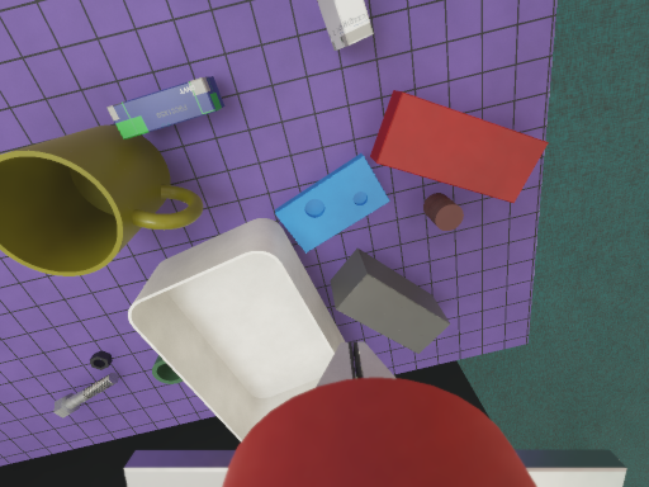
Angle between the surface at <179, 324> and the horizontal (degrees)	90 deg
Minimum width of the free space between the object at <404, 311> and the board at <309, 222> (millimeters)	27 mm
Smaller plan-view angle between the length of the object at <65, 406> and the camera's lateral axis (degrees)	31 deg
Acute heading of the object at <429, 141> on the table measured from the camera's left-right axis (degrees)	17 deg
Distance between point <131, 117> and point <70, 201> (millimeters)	89 mm
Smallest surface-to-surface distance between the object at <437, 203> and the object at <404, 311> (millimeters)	60 mm
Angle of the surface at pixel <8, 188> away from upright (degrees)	0 deg
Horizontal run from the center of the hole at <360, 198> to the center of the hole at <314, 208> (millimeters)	38 mm
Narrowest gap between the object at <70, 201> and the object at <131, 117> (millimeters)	4 mm
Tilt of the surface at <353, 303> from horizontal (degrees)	1 deg
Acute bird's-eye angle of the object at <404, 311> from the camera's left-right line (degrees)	36 deg
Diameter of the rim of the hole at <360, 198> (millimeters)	12 mm
